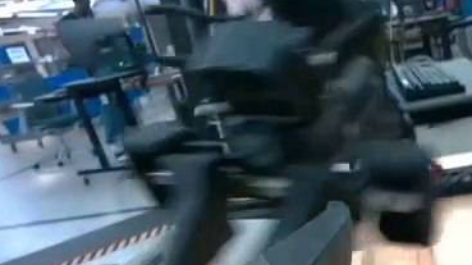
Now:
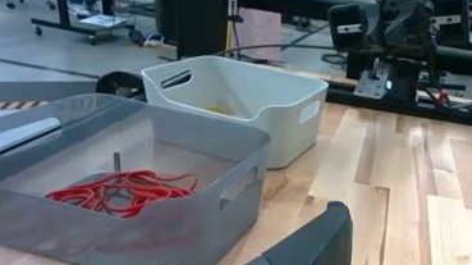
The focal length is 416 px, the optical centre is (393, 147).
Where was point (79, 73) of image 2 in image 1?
[131, 209]
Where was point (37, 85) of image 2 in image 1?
[99, 232]
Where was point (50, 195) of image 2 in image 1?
out of view
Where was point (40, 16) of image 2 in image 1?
[84, 166]
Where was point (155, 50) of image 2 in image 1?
hidden
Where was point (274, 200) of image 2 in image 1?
out of view
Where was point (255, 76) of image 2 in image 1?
hidden
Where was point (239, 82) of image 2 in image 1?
hidden
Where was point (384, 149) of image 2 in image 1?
out of view
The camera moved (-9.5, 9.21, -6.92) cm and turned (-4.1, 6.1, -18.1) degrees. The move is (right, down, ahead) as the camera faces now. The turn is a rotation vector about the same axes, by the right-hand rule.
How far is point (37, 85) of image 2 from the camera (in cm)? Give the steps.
In image 1: (99, 232)
Lens distortion: too large to triangulate
Depth ≈ 283.5 cm
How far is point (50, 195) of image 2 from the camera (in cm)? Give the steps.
In image 1: out of view, so can't triangulate
Depth ≈ 36.3 cm
